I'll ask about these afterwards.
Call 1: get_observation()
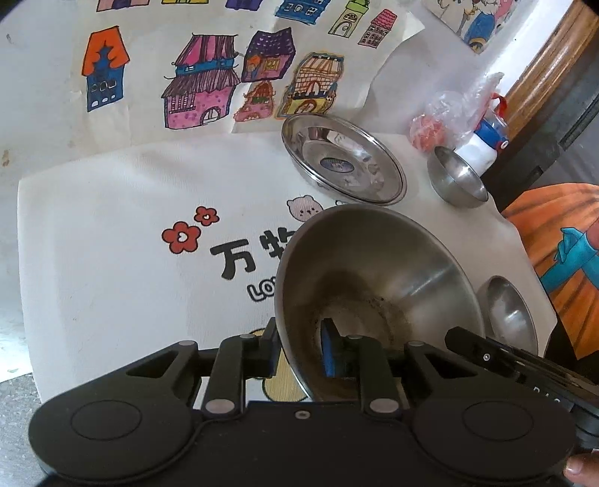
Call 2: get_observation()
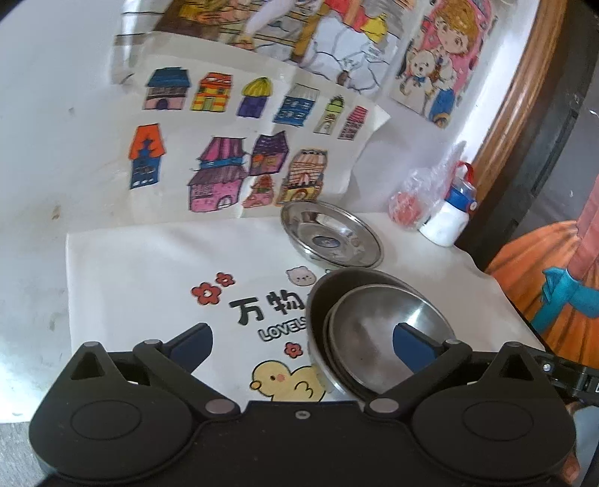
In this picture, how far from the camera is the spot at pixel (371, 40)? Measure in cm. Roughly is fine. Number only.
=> 30
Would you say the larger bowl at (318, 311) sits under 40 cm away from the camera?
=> Yes
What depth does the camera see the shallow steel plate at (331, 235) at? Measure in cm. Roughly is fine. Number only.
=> 45
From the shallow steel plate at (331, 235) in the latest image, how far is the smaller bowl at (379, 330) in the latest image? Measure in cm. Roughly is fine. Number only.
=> 22
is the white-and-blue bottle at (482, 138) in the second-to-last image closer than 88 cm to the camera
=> Yes
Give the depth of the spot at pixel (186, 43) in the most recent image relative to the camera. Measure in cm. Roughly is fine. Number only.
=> 21
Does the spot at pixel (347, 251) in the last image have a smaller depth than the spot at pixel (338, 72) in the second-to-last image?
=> No
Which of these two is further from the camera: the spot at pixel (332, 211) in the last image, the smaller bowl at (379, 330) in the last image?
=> spot at pixel (332, 211) in the last image
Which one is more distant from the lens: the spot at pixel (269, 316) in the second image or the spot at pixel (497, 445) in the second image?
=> spot at pixel (269, 316) in the second image
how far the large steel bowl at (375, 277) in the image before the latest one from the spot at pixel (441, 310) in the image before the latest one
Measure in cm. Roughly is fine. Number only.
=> 6
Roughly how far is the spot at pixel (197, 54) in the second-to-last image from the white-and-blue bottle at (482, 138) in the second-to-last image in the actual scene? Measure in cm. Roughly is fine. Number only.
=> 50
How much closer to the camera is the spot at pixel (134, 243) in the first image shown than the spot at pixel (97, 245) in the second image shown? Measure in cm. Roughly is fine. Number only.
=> 7
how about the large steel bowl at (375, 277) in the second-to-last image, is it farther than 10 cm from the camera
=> Yes
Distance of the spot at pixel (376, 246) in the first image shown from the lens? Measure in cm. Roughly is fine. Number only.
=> 21
